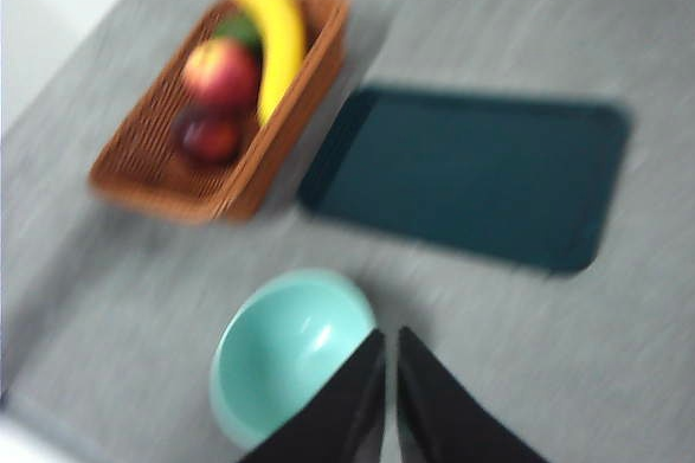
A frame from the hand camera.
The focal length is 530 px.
### Seen in this image, does the plum at pixel (x=211, y=136) lie left or right of the gripper?
Left.

### Hey, can you tell me whether the teal bowl at pixel (x=294, y=349) is to the left of the gripper? Return a boolean.
True

### To get to the teal bowl at pixel (x=294, y=349), does the plum at pixel (x=211, y=136) need to travel up or down in the frame?
Down.

